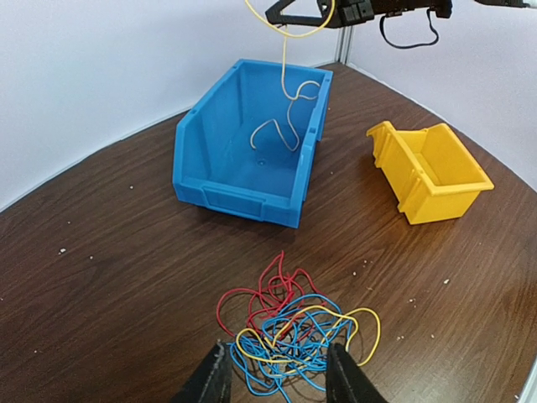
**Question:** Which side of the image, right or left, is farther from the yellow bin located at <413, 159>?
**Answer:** left

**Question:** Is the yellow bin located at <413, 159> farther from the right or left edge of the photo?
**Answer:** left

